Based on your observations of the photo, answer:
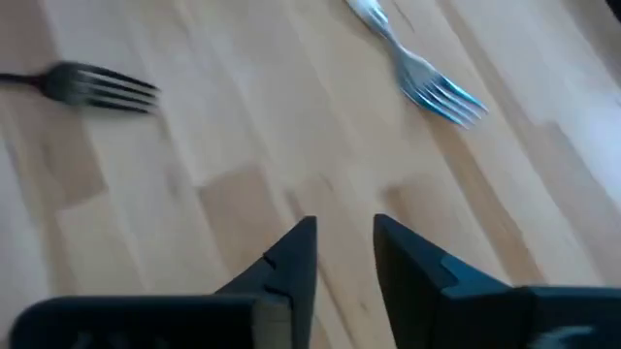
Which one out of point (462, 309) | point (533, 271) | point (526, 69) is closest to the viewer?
point (462, 309)

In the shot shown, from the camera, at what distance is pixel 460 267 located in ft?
0.222

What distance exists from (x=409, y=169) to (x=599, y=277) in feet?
0.383

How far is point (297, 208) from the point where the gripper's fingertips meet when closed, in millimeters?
69

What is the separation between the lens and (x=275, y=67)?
0.620ft

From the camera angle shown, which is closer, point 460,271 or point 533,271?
point 460,271

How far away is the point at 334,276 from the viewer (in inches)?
6.62

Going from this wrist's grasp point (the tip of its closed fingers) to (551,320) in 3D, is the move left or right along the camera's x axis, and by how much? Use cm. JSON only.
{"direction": "right", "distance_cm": 1.6}

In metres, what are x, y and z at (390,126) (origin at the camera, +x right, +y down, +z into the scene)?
(0.043, -0.028, 0.183)

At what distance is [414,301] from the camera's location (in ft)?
0.233

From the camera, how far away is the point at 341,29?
0.194 m

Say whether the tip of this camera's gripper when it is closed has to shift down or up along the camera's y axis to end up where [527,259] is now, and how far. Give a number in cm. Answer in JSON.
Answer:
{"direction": "down", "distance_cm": 2.8}

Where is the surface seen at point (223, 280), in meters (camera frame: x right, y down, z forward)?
(-0.050, 0.057, 0.167)

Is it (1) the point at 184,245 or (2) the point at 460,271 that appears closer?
(2) the point at 460,271

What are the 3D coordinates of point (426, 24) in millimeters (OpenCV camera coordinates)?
(68, -93, 195)

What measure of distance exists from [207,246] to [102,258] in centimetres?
5.7

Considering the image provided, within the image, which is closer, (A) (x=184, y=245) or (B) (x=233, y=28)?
(A) (x=184, y=245)

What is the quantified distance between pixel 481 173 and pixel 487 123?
0.030 metres

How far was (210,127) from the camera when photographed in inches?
7.17

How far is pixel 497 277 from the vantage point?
16.9 cm

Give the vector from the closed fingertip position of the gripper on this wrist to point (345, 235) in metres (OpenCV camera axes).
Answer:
(0.005, 0.015, 0.063)

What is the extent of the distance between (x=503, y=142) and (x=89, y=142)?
239mm

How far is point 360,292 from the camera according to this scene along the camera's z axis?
0.548 feet

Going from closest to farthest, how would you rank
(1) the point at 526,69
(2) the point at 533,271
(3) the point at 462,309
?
(3) the point at 462,309 → (2) the point at 533,271 → (1) the point at 526,69

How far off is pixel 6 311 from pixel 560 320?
23.5 centimetres

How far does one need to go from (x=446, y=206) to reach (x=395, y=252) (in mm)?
108

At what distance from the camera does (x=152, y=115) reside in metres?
0.183
